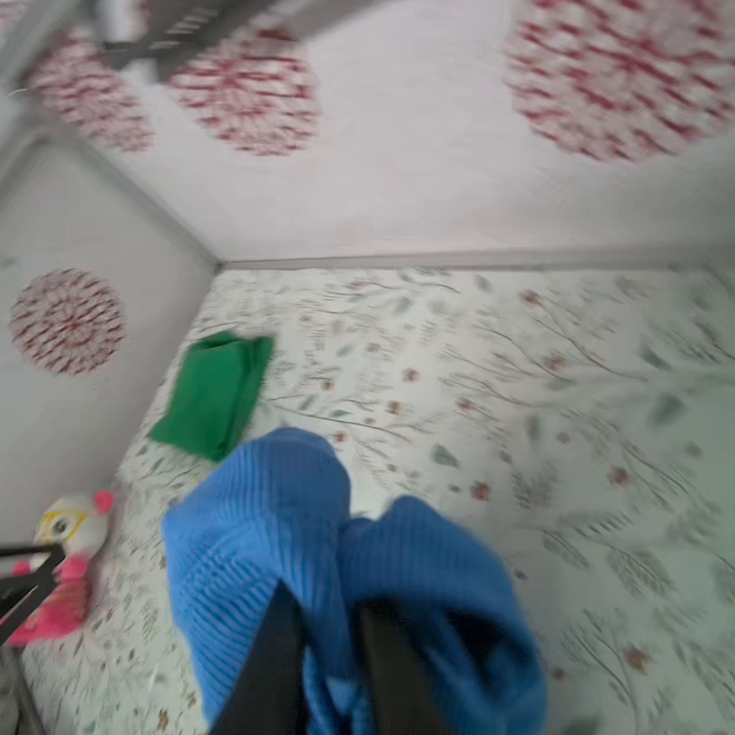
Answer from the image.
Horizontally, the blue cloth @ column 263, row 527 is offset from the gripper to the left.
